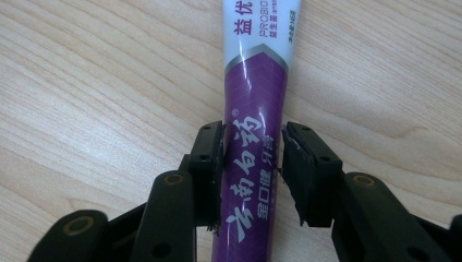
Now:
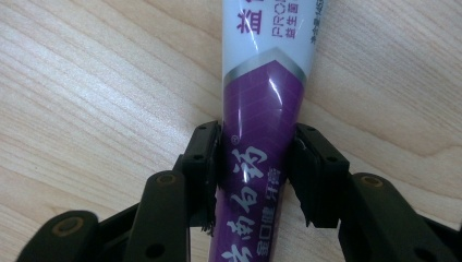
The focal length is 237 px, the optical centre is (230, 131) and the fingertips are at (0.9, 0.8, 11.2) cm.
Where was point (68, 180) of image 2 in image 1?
[87, 172]
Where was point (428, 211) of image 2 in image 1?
[409, 189]
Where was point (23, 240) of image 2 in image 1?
[36, 236]
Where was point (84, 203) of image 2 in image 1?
[100, 194]
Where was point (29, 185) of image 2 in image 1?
[52, 177]
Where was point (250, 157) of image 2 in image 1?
[248, 125]
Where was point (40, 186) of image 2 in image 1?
[62, 178]
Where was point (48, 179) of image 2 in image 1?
[69, 171]
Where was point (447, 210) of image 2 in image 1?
[425, 187]
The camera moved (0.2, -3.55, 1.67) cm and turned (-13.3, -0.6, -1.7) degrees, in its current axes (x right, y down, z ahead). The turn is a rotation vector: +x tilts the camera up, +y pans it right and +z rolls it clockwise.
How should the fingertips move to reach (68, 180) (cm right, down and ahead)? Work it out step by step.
Same point in image 1: (87, 172)
Lens distortion: small
Corrected for the turn = (87, 172) rotated by (13.3, 0.6, 1.7) degrees = (92, 112)
Parallax in y = 112 - 180 = -68 px
Pixels from centre = 112 - 131 = -19 px
Depth = (focal length * move down - pixels from centre * move ahead) / parallax = (237 * (-3.55) - (-19) * 1.67) / (-68) = (-841.35 - (-31.73)) / (-68) = -809.62 / (-68) = 11.9 cm
Right of the camera = (x - centre x) * depth / focal length = (68 - 230) * 11.9 / 237 = -8.1 cm
Down from the camera = (y - centre y) * depth / focal length = (180 - 131) * 11.9 / 237 = 2.5 cm
Offset = (right, down, depth) - fingertips = (-8.1, 2.5, 11.9) - (0.9, 0.8, 11.2) = (-9.0, 1.7, 0.7) cm
Would closing now pinch that exact spot? no
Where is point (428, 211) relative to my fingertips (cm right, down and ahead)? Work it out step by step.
Same point in image 1: (409, 189)
Lens distortion: small
Corrected for the turn = (409, 189) rotated by (13.3, 0.6, 1.7) degrees = (406, 138)
Parallax in y = 138 - 211 = -73 px
Pixels from centre = 138 - 131 = 7 px
Depth = (focal length * move down - pixels from centre * move ahead) / parallax = (237 * (-3.55) - 7 * 1.67) / (-73) = (-841.35 - 11.69) / (-73) = -853.04 / (-73) = 11.7 cm
Right of the camera = (x - centre x) * depth / focal length = (428 - 230) * 11.7 / 237 = 9.8 cm
Down from the camera = (y - centre y) * depth / focal length = (211 - 131) * 11.7 / 237 = 3.9 cm
Offset = (right, down, depth) - fingertips = (9.8, 3.9, 11.7) - (0.9, 0.8, 11.2) = (8.9, 3.1, 0.5) cm
Would closing now pinch that exact spot? no
